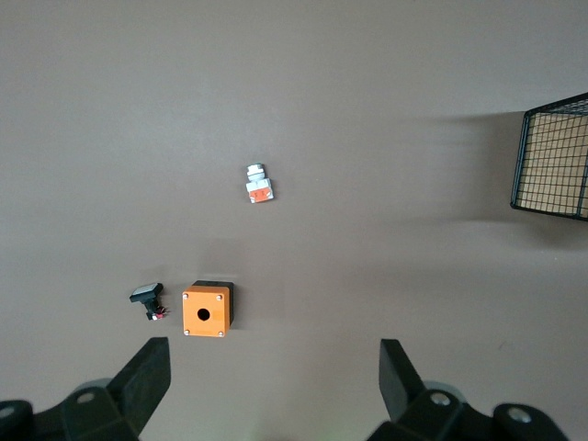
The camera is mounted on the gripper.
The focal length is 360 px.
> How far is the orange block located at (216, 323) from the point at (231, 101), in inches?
14.7 inches or so.
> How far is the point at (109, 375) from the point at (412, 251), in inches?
24.6 inches or so.
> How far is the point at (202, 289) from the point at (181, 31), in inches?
17.0 inches or so.
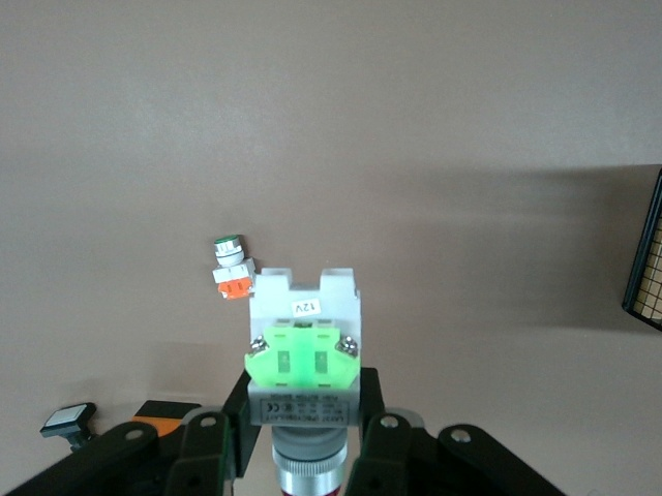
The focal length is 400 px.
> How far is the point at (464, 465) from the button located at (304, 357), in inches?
2.2 inches or so.
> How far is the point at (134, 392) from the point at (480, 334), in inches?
16.4 inches or so.
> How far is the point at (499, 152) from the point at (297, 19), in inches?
9.3 inches or so.
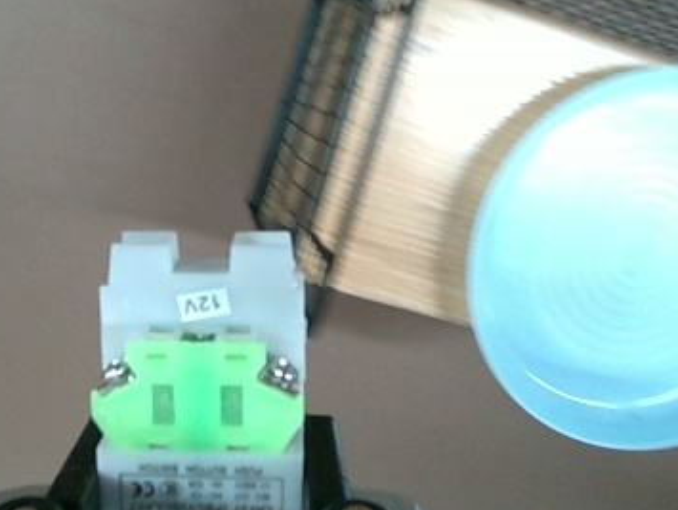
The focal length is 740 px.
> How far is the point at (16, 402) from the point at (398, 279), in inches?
12.0 inches or so.
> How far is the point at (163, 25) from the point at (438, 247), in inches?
9.3 inches or so.
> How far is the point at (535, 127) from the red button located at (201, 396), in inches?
9.8 inches or so.
